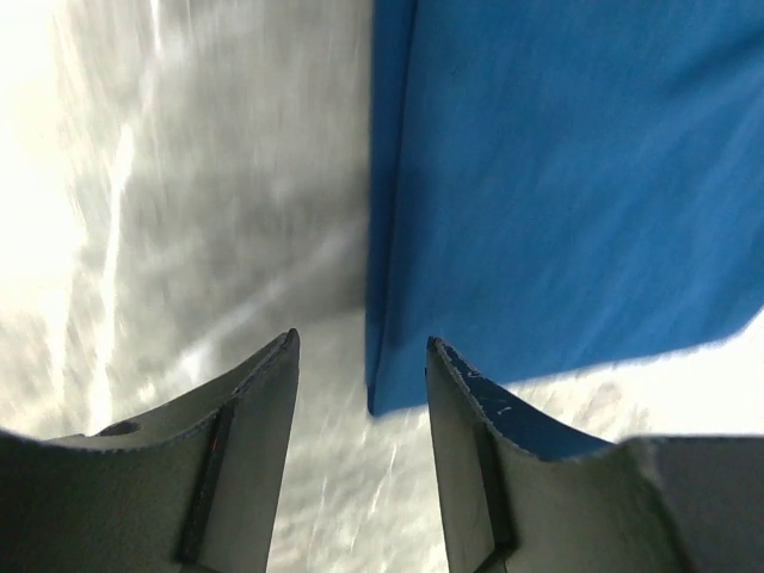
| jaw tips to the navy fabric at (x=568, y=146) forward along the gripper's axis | 6.2 centimeters |
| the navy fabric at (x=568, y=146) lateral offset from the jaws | 7.1 centimeters right |
